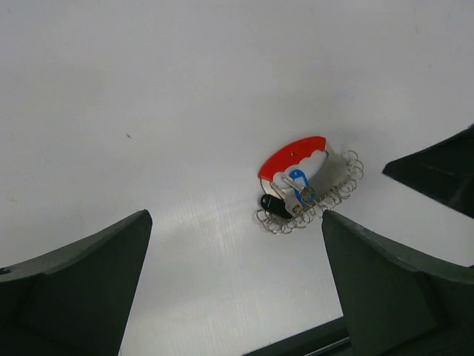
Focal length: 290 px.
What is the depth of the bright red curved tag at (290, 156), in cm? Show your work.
True size ≈ 2.8 cm
Edges: (285, 146), (295, 164)
Size in the image = √((295 − 285)² + (164 − 146)²) = 21 px
Distance from the camera = focal length × true size / size in the image = 290 × 2.8 / 21 = 38.7 cm
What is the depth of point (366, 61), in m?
0.456
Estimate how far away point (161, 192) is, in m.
0.329
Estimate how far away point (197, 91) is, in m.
0.361
